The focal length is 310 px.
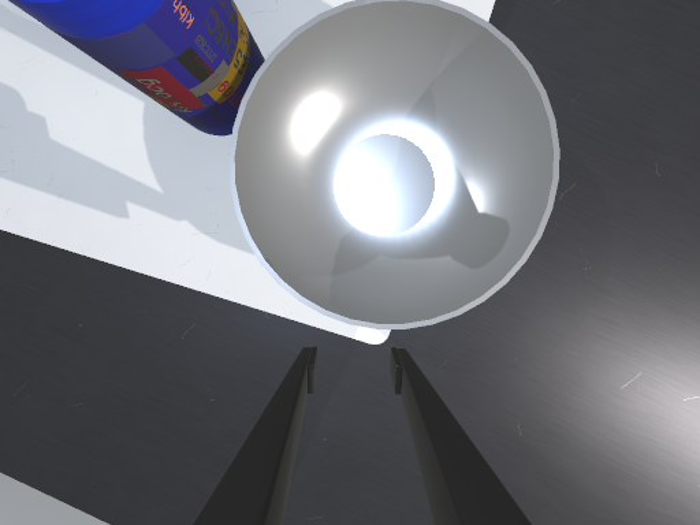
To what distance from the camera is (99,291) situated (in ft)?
0.749

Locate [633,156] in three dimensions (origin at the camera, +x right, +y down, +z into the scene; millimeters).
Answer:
(191, -71, 206)

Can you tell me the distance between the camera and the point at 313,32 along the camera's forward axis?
0.523ft

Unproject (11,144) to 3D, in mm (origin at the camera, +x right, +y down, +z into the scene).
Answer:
(-244, -85, 221)

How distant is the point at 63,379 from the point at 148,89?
0.743ft

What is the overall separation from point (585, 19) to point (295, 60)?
7.65 inches

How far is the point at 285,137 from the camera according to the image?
0.624 feet

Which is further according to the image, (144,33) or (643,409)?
(643,409)

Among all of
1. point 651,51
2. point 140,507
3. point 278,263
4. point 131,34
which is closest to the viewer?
point 131,34

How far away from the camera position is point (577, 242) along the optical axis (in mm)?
211

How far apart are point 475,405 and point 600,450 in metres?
0.095

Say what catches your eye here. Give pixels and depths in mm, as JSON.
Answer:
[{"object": "bowl", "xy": [394, 162], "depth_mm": 207}]

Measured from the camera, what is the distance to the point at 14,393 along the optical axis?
0.236 metres

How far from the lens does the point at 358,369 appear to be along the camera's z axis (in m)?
0.224

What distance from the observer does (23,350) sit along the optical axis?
23.4cm

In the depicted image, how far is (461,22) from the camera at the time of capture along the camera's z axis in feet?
0.512

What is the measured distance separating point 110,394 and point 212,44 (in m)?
0.250

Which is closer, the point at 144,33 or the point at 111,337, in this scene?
the point at 144,33
